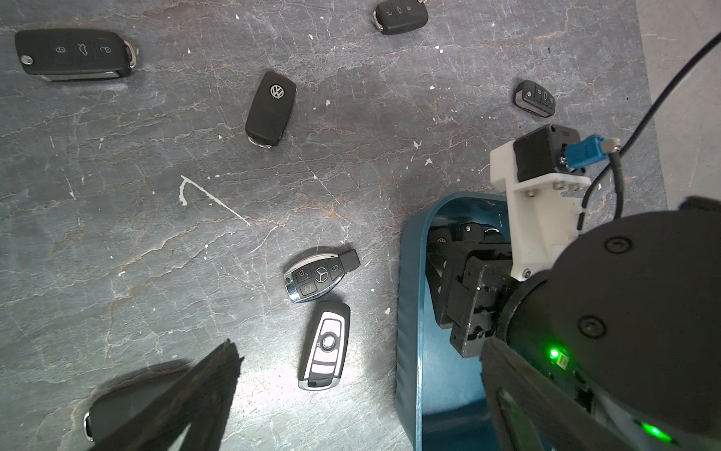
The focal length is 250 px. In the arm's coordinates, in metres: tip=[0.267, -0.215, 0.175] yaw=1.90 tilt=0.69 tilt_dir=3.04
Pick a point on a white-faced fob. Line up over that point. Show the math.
White-faced fob: at (326, 345)
Where the gripper would land: (308, 298)
Offset right in the picture ≈ 0.017 m
Offset up in the picture ≈ -0.041 m
Picture right, in the arm's axes = (cos(yaw), sin(yaw)) = (cos(1.90), sin(1.90)) = (-0.323, 0.946)
Picture up, in the arm's axes = (-sin(yaw), cos(yaw)) = (-0.946, -0.323)
Move = offset right · picture right + offset up · picture up = 0.017 · (-0.323, 0.946) + (-0.041) · (-0.946, -0.323) = (0.033, 0.029) m
New position = tip + move = (0.267, -0.215) + (0.033, 0.029) = (0.300, -0.186) m
Length of the move = √(0.033² + 0.029²) = 0.044 m
Already lined up (within 0.02 m)? 0.044 ≥ 0.02, so no
